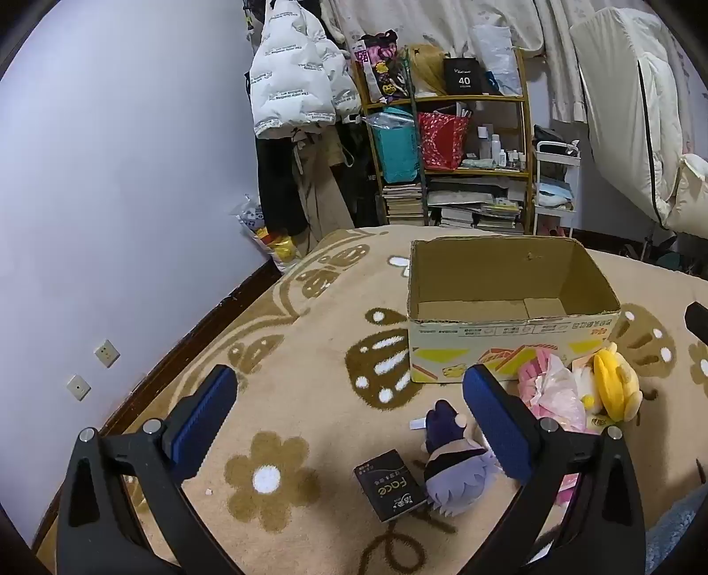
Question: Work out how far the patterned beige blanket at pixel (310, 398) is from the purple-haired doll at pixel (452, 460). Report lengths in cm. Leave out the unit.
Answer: 18.9

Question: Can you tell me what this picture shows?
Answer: A robot gripper is held over a beige blanket with flower and butterfly patterns, where an open cardboard box, plush toys and a small black box lie, with a shelf and hanging clothes in the background.

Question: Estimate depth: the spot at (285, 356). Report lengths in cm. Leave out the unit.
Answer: 37.6

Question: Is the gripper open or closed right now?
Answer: The gripper is open.

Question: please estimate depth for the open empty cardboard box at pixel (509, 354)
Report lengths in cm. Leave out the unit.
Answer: 24.1

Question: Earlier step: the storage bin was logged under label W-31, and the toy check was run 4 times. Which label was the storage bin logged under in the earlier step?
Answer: The storage bin was logged under label W-31.

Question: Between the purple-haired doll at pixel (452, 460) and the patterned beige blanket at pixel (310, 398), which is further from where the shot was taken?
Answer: patterned beige blanket

